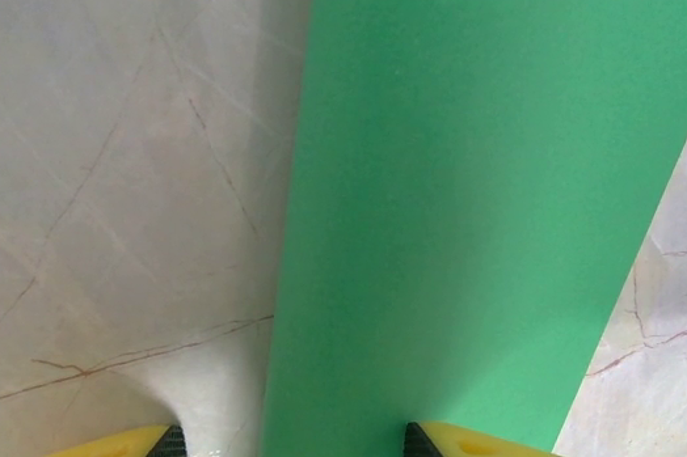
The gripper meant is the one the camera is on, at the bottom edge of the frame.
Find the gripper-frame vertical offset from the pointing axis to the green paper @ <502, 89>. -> up by 6.0 cm
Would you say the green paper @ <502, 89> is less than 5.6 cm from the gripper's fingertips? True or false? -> false
